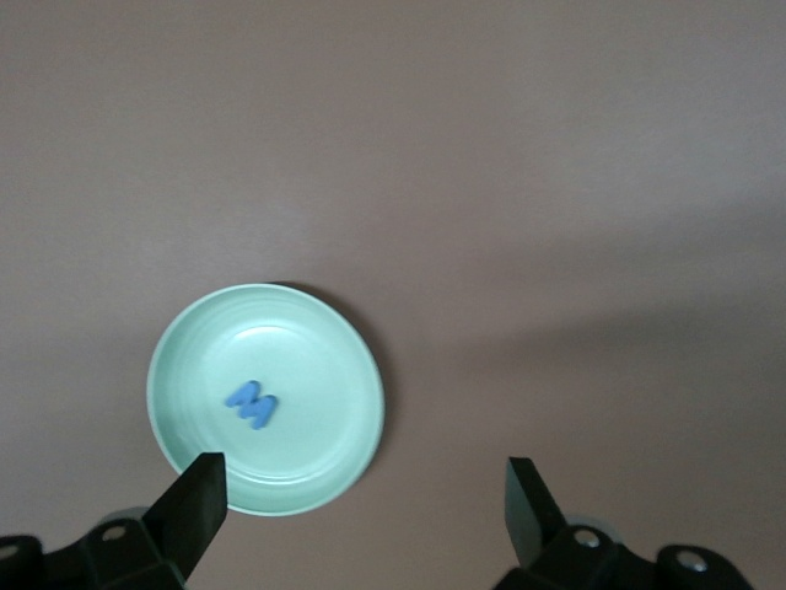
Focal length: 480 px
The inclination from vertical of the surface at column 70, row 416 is 90 degrees.
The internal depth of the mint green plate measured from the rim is 2.3 cm.
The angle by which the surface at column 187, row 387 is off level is 21 degrees.
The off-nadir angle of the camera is 7 degrees.
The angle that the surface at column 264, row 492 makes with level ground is 36 degrees.
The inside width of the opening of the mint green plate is 19.1 cm.
